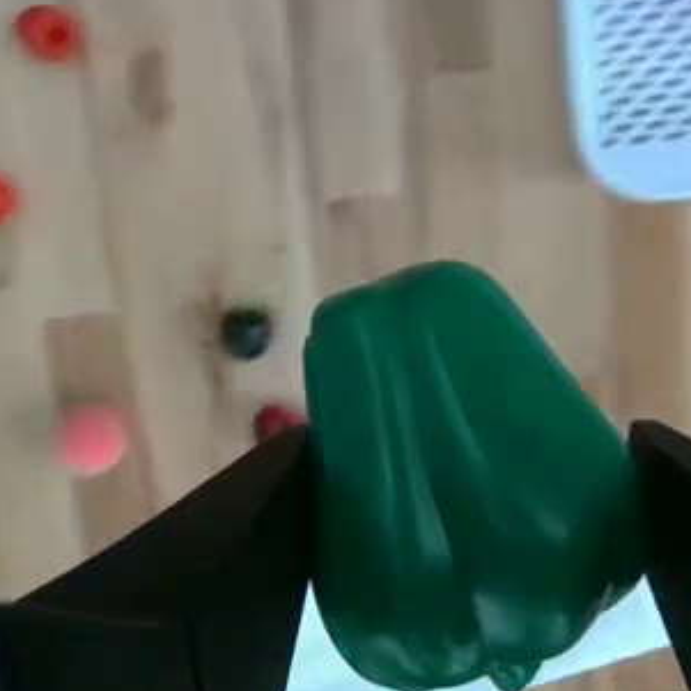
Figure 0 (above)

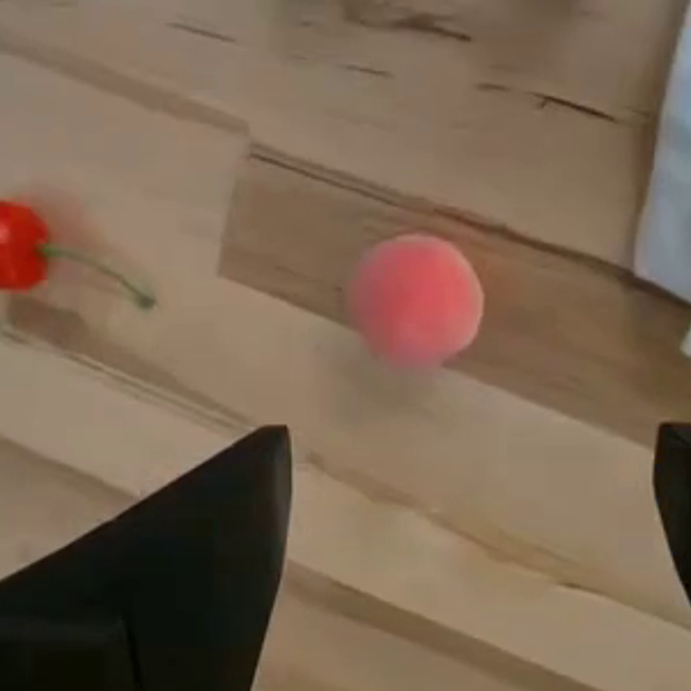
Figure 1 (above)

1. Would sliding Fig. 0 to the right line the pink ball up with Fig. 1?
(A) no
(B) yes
B
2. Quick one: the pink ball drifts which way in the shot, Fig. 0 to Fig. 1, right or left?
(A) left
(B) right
B
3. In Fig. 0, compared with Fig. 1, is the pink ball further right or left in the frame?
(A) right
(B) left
B
